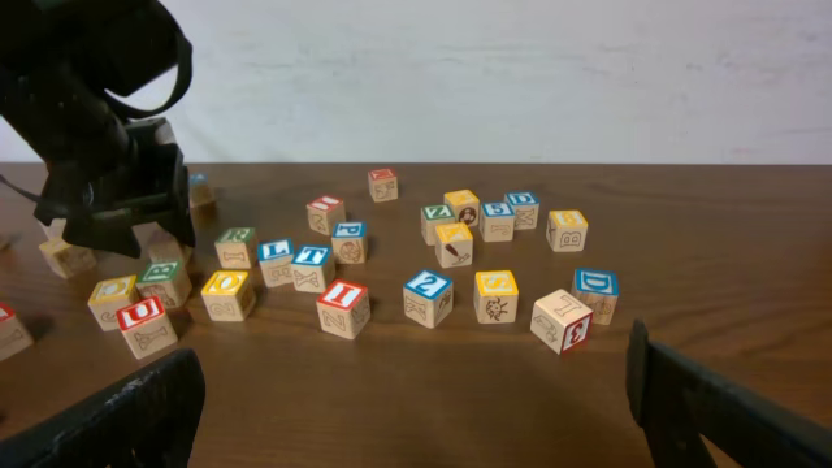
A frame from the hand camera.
**distance from fingertips to the yellow-topped cube at (x=495, y=285)?
A) 35.4 centimeters B) 24.2 centimeters**
B) 24.2 centimeters

